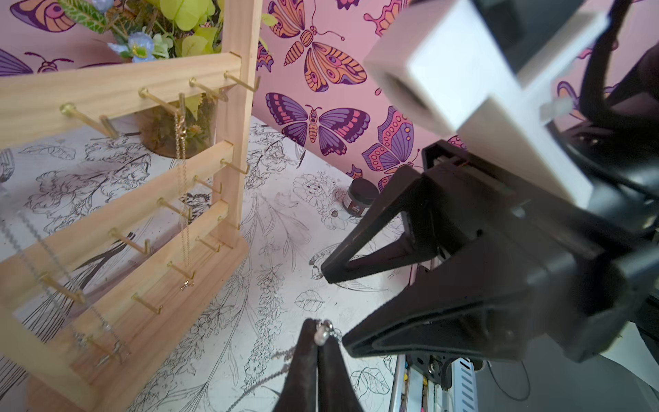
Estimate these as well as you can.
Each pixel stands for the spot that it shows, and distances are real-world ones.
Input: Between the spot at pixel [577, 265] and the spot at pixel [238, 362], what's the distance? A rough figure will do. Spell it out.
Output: thirty-two centimetres
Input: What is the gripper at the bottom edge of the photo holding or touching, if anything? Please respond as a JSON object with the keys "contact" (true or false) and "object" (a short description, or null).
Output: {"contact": true, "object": "thin silver-coloured chain"}
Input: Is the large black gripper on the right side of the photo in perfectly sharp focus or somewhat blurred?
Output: Somewhat blurred
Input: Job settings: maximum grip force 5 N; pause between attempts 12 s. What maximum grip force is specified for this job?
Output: 5 N
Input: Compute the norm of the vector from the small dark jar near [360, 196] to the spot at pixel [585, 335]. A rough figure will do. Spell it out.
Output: forty-four centimetres
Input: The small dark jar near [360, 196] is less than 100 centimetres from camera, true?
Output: yes
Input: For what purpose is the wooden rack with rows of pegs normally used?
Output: Hanging and displaying jewellery
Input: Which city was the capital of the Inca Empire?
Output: Cusco
